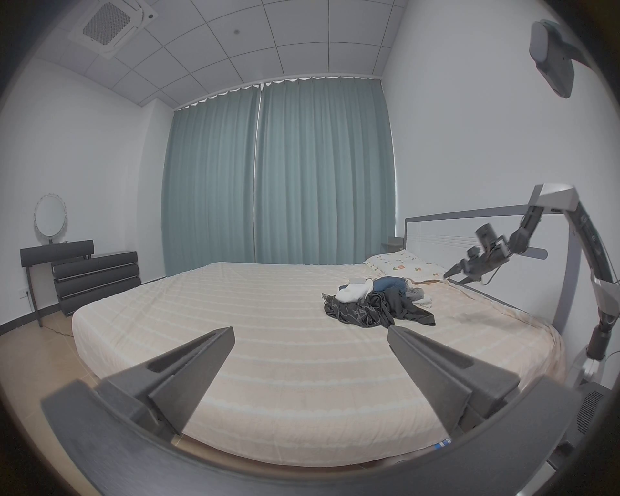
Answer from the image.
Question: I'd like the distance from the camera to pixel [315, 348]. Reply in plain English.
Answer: Relative to the camera, pixel [315, 348] sits at a depth of 0.45 m.

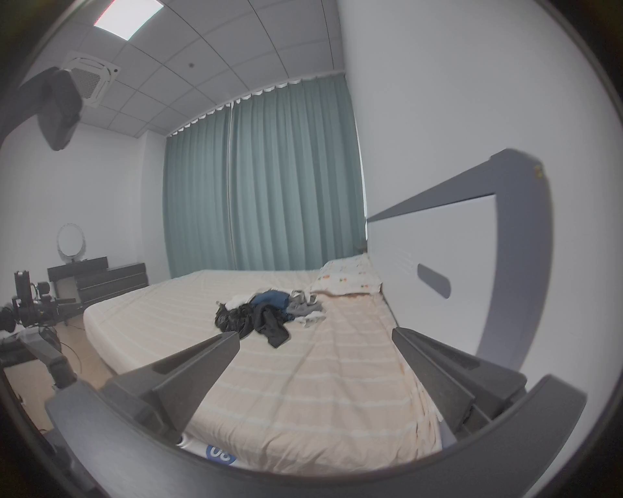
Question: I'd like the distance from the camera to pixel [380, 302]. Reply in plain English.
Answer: Relative to the camera, pixel [380, 302] sits at a depth of 0.76 m.

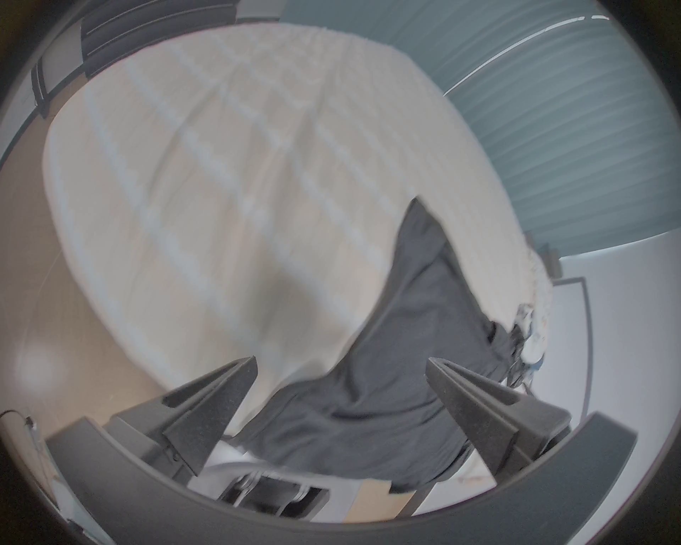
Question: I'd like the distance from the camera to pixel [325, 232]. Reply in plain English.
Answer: Relative to the camera, pixel [325, 232] sits at a depth of 0.19 m.

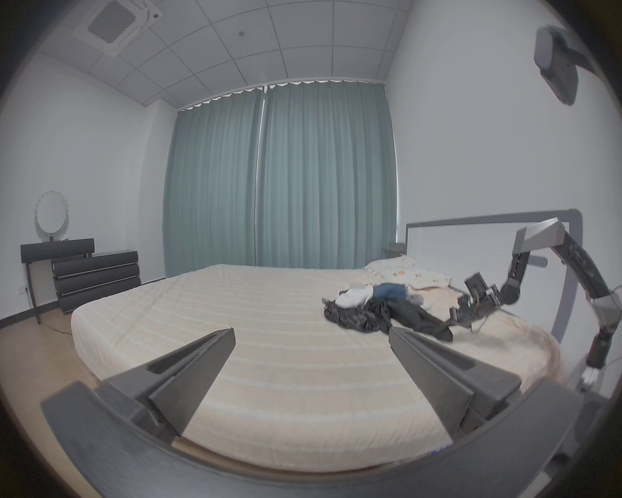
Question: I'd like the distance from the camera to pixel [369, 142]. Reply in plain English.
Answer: Relative to the camera, pixel [369, 142] sits at a depth of 1.81 m.

